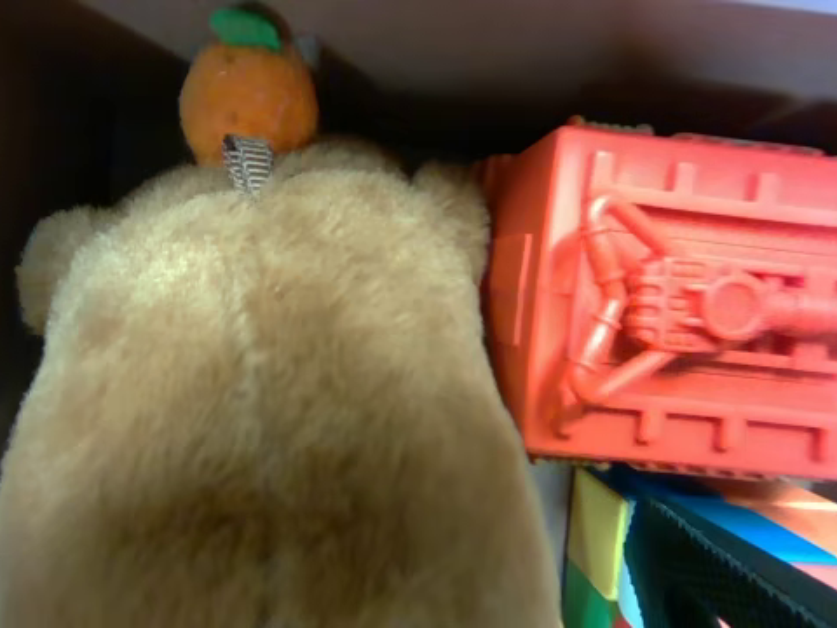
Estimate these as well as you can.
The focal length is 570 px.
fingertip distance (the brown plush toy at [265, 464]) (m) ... 0.039
